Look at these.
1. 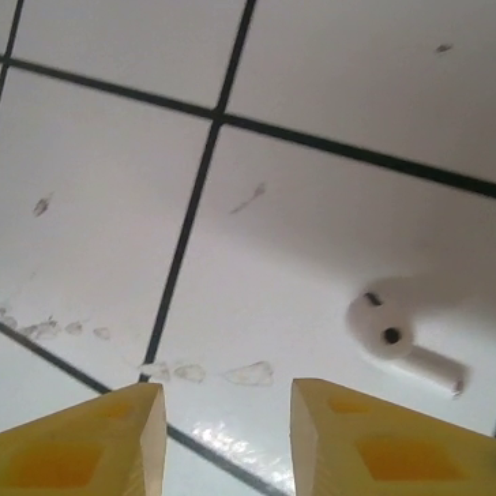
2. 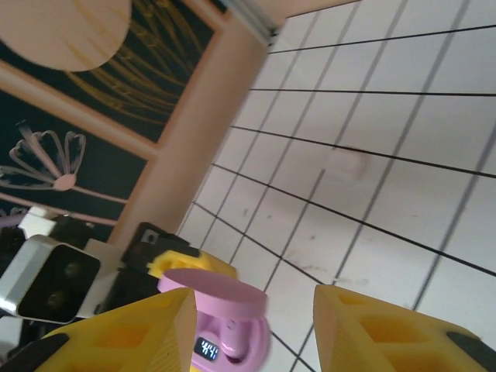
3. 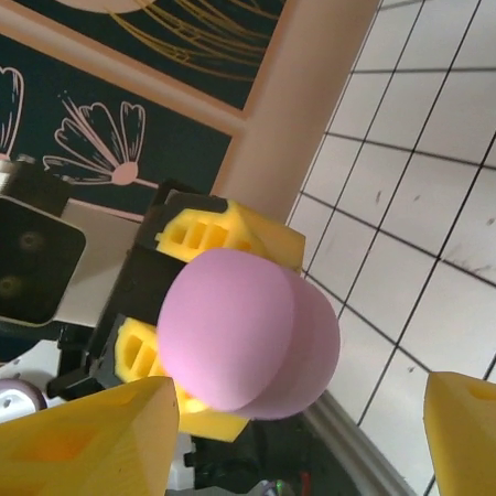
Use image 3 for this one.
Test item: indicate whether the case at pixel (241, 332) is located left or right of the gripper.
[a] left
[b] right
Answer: [a] left
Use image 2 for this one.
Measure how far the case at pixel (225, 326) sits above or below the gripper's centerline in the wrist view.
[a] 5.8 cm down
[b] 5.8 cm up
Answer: [a] 5.8 cm down
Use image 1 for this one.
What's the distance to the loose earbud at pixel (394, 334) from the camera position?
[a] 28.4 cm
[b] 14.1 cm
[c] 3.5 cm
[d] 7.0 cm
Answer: [b] 14.1 cm
